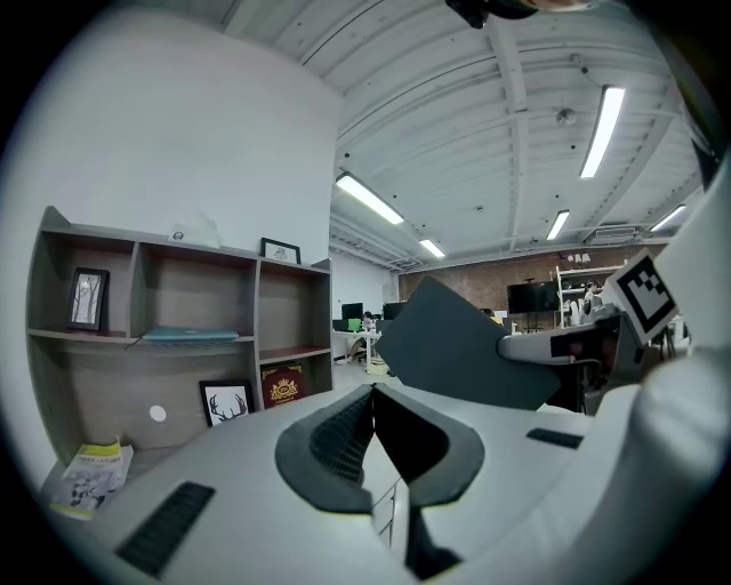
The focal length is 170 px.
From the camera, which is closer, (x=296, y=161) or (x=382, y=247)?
(x=296, y=161)

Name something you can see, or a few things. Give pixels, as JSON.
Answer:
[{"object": "book", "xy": [468, 342]}]

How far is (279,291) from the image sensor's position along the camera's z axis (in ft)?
1.915

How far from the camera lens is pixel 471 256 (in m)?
4.562

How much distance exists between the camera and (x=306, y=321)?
65.9 centimetres

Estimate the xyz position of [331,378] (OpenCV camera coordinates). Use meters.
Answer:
(-0.130, 0.291, 0.575)

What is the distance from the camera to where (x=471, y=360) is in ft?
0.540

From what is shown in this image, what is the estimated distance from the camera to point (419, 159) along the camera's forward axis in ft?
5.557

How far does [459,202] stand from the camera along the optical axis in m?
2.471

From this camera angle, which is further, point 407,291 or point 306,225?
point 407,291

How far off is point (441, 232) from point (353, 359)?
3579 millimetres

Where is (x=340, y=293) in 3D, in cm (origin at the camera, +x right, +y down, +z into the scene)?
(-68.7, -10.0, 426.6)

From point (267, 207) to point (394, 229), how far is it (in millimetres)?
3256

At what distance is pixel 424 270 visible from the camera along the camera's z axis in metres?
5.273

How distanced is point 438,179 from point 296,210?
7.345 ft

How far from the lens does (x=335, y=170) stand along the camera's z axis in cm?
188.8

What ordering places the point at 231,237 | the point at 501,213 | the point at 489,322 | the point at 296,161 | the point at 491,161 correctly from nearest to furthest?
the point at 489,322, the point at 231,237, the point at 296,161, the point at 491,161, the point at 501,213

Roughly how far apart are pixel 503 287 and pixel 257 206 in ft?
17.590
